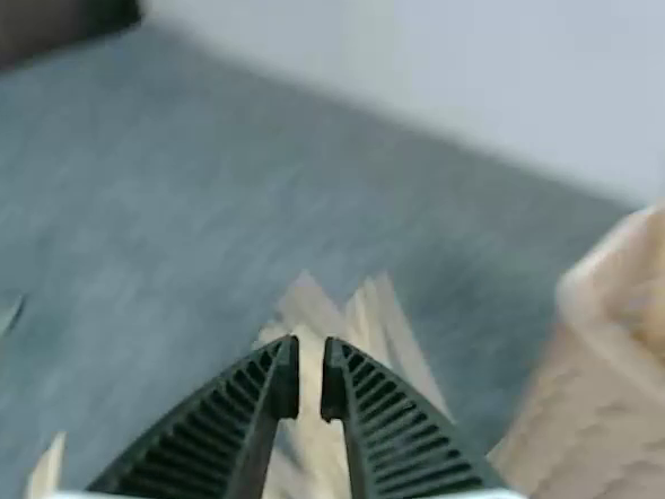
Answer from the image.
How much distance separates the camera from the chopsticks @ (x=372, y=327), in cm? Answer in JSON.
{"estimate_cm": 32.5}
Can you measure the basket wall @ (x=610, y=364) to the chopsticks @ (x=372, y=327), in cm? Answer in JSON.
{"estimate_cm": 19.1}
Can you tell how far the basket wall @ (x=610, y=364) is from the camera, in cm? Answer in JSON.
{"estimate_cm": 14.2}
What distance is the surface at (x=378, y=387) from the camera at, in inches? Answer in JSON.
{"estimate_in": 4.1}
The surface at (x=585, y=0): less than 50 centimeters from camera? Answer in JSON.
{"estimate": true}
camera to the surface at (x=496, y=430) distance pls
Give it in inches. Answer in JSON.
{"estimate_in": 11.0}
